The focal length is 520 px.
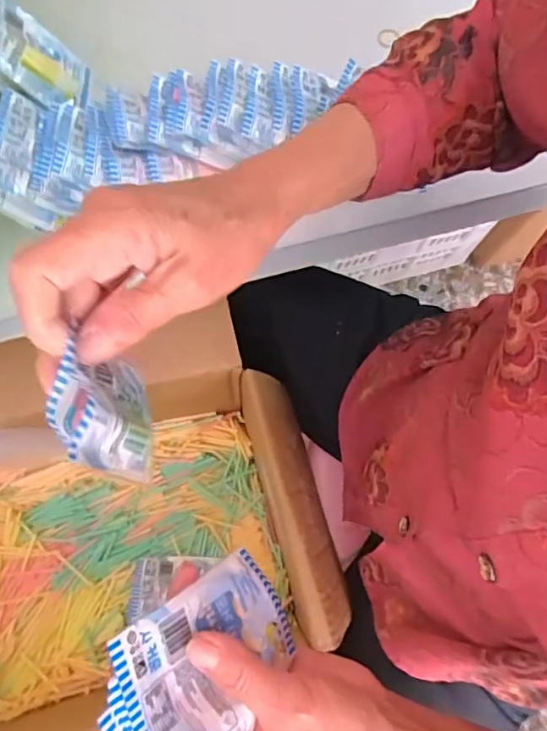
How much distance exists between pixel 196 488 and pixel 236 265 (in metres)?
0.443

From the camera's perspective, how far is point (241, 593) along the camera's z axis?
27.3 cm

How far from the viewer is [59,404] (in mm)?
204

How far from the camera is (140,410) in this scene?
27.5 centimetres

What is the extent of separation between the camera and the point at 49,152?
0.379 meters

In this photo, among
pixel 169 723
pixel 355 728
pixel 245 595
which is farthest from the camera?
pixel 245 595

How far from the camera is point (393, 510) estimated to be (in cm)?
39.9

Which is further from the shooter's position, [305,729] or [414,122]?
[414,122]

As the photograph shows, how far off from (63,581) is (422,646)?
1.329 feet

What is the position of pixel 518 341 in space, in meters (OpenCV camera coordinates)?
(0.117, -0.011, 0.254)

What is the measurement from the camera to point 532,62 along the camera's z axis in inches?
10.44

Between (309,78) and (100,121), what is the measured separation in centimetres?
17.4

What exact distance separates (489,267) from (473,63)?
1.037 meters

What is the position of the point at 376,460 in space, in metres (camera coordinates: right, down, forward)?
(0.087, 0.080, 0.441)

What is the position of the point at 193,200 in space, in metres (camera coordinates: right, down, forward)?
(-0.034, -0.068, 0.216)

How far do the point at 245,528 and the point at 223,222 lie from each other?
0.465m

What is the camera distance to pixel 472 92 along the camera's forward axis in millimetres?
294

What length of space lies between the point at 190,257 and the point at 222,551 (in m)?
0.472

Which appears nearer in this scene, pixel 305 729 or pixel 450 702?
pixel 305 729

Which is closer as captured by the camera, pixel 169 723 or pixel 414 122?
pixel 169 723

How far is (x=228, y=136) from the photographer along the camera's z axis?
0.414 m

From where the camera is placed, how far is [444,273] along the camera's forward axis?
1239mm

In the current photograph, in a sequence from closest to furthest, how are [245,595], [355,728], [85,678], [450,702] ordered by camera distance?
[355,728] → [245,595] → [450,702] → [85,678]
